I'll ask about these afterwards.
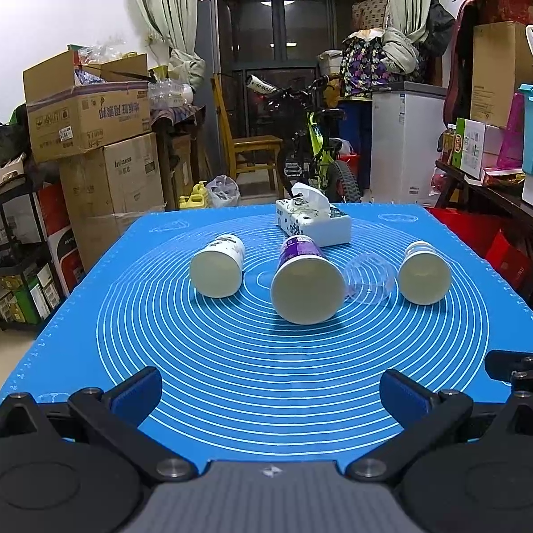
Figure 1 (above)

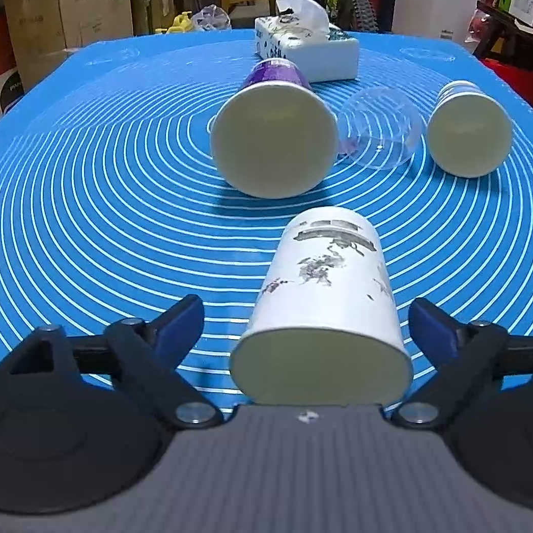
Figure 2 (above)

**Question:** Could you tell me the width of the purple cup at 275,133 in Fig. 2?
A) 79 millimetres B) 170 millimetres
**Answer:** A) 79 millimetres

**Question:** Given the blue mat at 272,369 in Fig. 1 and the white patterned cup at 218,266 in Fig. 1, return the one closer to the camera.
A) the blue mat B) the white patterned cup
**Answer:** A) the blue mat

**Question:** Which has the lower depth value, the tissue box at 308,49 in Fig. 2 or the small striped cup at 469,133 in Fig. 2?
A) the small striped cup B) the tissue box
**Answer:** A) the small striped cup

